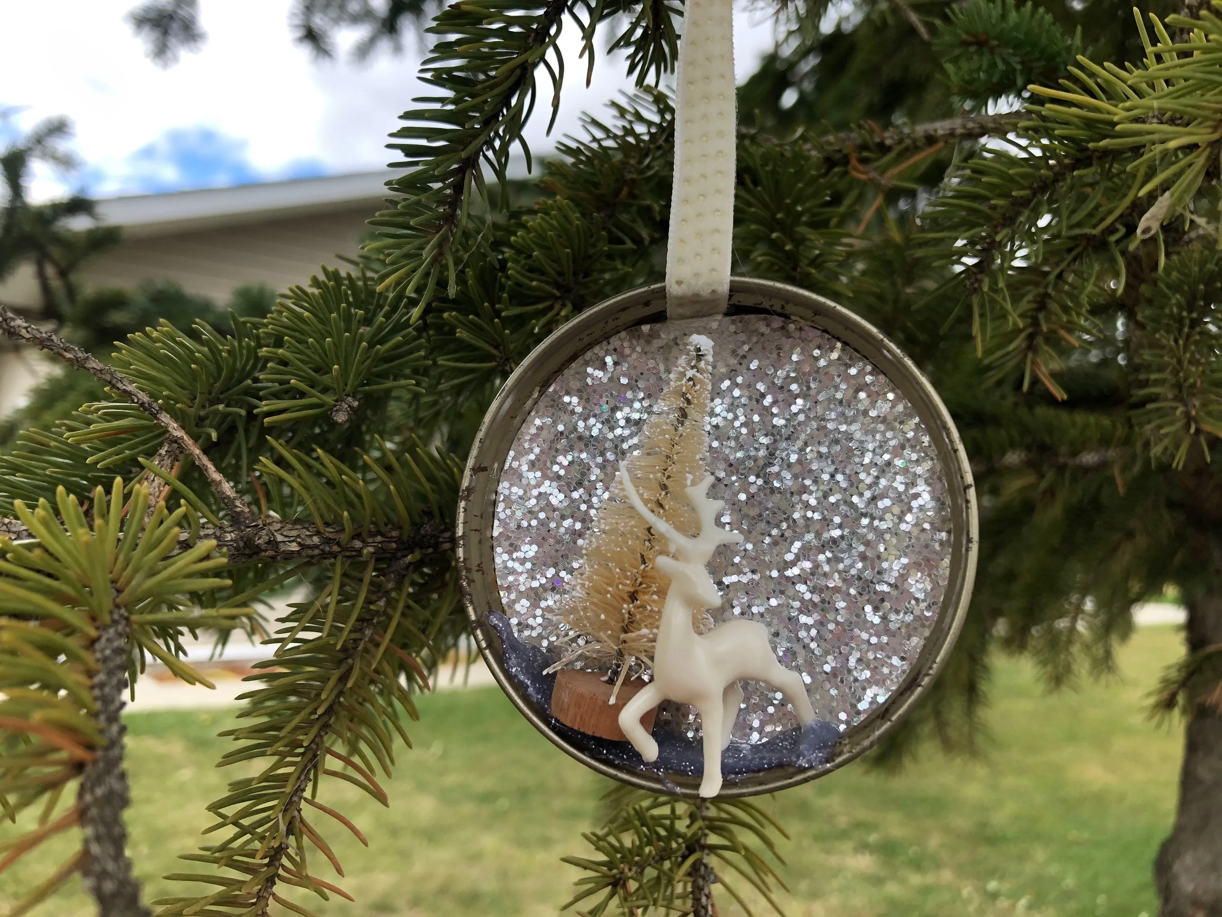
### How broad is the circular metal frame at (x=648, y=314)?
7.2 centimetres

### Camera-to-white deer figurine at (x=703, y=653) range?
13.3 centimetres

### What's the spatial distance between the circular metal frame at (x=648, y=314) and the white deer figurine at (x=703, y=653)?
4.8 centimetres

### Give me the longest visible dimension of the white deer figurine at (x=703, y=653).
4.0 centimetres

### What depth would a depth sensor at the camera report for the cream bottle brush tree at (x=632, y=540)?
14.3 centimetres

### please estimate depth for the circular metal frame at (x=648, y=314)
14.4 centimetres

